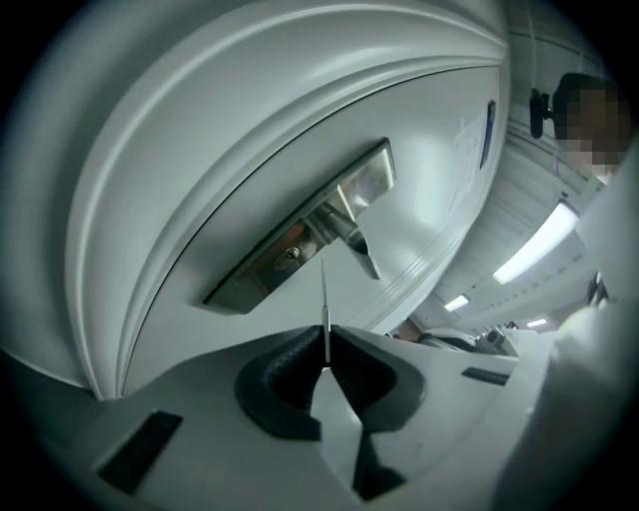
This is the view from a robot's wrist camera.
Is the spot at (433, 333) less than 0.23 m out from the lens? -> yes
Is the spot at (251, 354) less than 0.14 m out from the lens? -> yes
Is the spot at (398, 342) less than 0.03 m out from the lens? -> no
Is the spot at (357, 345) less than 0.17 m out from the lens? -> yes
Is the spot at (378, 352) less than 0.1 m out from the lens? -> yes
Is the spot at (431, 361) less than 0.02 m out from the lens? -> no
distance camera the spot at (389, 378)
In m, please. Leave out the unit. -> 0.050
